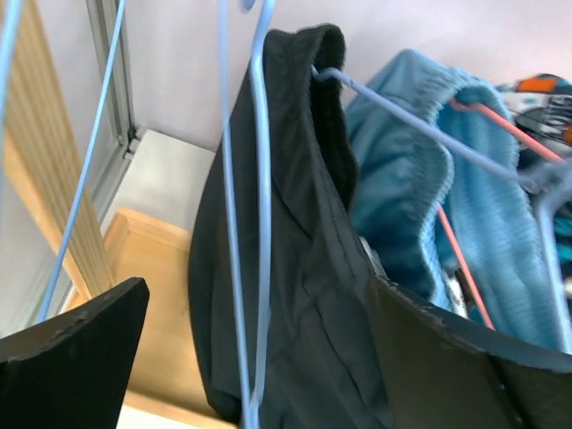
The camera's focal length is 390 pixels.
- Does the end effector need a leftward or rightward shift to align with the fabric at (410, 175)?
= right
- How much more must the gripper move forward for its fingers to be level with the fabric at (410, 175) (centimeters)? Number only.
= 12.5
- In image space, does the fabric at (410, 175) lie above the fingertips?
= yes
